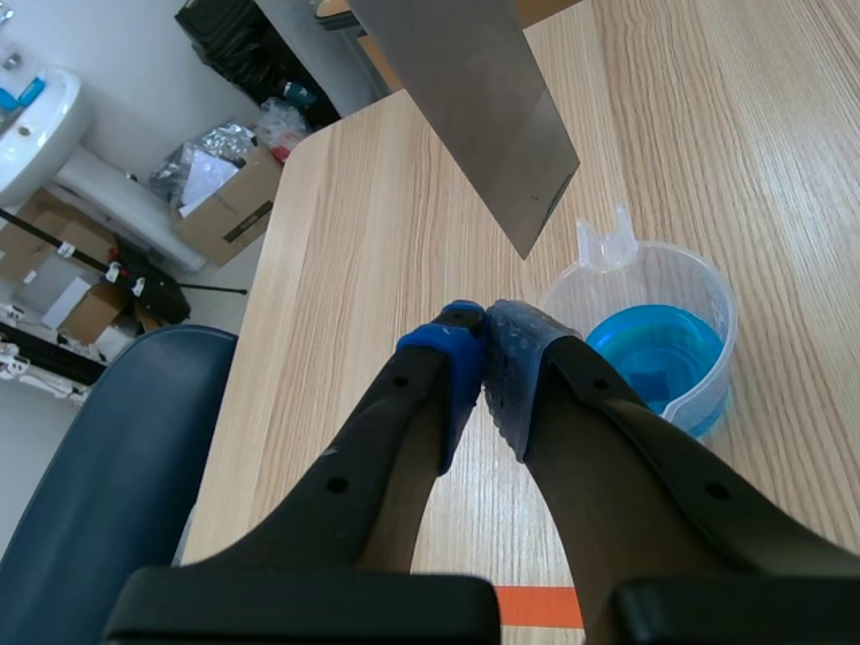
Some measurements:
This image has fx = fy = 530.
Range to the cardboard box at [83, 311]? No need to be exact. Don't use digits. One hundred ninety-one centimetres
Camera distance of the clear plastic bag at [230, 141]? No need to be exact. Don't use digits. Two hundred five centimetres
